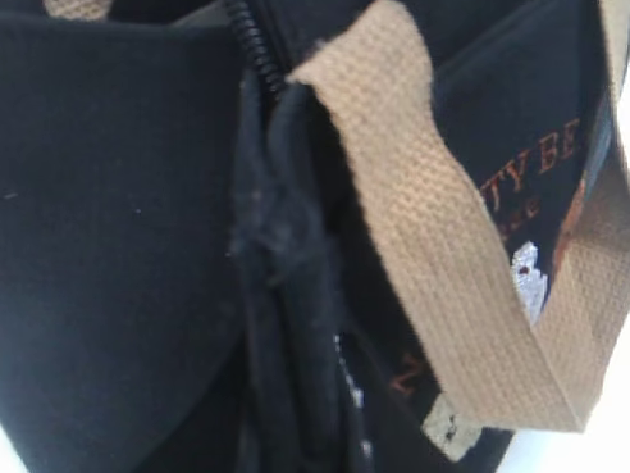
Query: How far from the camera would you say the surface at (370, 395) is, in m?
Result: 0.092 meters
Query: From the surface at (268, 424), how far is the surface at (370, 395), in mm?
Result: 16 millimeters
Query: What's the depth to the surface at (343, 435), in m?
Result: 0.083 meters
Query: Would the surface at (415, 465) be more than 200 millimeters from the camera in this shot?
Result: no
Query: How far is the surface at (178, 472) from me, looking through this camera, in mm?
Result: 73 millimeters
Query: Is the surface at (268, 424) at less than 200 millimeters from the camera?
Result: yes
